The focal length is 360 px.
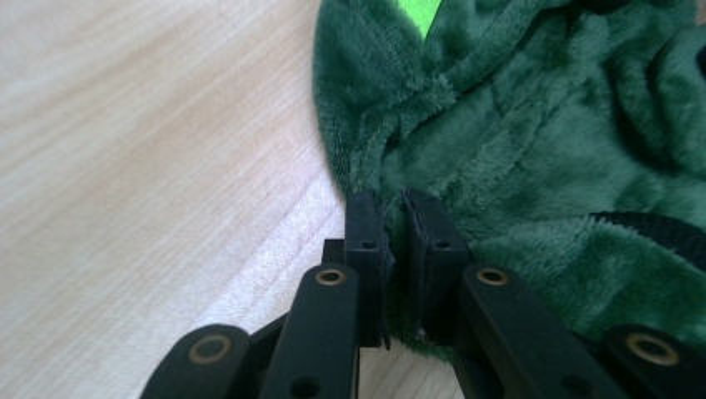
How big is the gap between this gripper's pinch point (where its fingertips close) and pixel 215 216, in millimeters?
54

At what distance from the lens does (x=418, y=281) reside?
8.1cm

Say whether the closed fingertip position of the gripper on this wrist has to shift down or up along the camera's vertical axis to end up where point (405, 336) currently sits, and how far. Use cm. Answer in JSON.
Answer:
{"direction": "down", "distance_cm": 3.1}

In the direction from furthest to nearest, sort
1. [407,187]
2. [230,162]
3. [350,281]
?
[230,162]
[407,187]
[350,281]

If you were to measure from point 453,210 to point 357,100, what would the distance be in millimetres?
44

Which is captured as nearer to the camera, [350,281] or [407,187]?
[350,281]

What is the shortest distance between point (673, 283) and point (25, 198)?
0.182 m

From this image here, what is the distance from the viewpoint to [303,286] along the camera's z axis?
0.227ft

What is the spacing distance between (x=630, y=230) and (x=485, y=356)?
0.053m

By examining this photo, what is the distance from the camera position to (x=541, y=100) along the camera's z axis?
0.362 feet

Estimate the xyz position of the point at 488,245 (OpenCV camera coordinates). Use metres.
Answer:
(0.034, 0.012, 0.092)

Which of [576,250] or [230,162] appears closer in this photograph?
[576,250]

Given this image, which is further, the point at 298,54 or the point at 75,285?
the point at 298,54

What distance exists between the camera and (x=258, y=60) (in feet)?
0.442

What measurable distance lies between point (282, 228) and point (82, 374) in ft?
0.225

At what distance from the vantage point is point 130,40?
0.131 m

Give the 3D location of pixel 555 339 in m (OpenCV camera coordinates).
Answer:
(0.031, 0.021, 0.055)

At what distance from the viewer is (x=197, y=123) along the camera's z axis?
12.5 centimetres

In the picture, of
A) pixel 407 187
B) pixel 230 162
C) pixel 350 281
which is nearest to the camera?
pixel 350 281

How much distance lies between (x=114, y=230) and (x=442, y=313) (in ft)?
0.332

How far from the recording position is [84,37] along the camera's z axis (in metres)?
0.130

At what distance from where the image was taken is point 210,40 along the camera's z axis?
5.32 inches

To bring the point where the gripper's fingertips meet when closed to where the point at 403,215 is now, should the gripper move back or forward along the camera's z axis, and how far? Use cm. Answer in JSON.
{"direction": "back", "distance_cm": 2.1}

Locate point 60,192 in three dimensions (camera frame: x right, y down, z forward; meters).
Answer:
(-0.093, -0.002, 0.114)

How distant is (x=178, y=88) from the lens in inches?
5.05

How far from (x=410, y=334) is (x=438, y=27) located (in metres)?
0.089

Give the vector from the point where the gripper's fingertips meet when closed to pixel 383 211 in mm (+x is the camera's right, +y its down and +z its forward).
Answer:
(-2, -4, -20)
